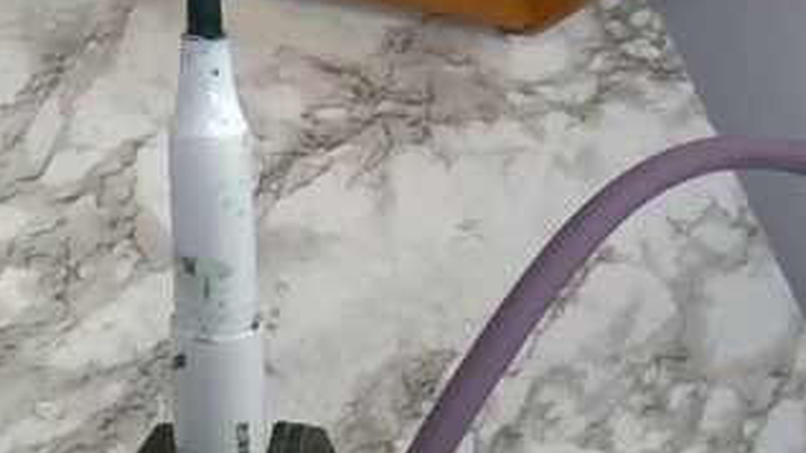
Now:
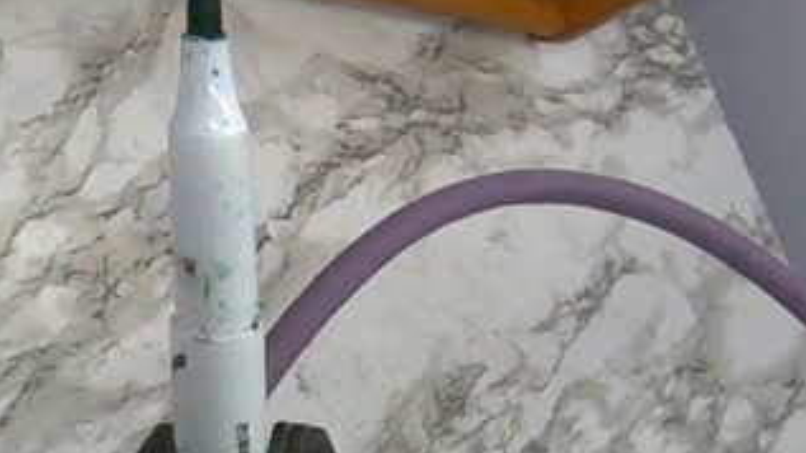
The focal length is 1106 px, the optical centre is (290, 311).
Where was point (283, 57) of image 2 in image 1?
[247, 49]
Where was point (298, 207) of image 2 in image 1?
[263, 194]
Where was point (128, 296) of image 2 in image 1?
[89, 279]
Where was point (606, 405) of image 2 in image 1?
[582, 392]
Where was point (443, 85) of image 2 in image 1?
[411, 76]
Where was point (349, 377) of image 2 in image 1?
[315, 361]
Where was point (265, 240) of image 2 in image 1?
hidden
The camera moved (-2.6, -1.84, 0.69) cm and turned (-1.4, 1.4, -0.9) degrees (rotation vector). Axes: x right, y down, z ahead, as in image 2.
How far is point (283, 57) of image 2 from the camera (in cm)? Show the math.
Same point in image 1: (247, 49)
Lens distortion: small
Without the rotation = (247, 49) rotated by (1.4, -1.4, 0.9) degrees = (224, 19)
Parallax in x = 224 - 283 = -59 px
Pixels from centre = 224 - 290 = -66 px
Depth = (focal length · move right - pixels from centre · move ahead) / parallax = (1106 · (-2.6) - (-66) · 0.69) / (-59) = (-2875.6 - (-45.54)) / (-59) = -2830.06 / (-59) = 48.0 cm
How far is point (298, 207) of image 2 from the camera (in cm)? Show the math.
Same point in image 1: (263, 194)
Lens distortion: small
Without the rotation = (263, 194) rotated by (1.4, -1.4, 0.9) degrees = (238, 166)
Parallax in x = 238 - 298 = -60 px
Pixels from centre = 238 - 290 = -52 px
Depth = (focal length · move right - pixels from centre · move ahead) / parallax = (1106 · (-2.6) - (-52) · 0.69) / (-60) = (-2875.6 - (-35.88)) / (-60) = -2839.72 / (-60) = 47.3 cm
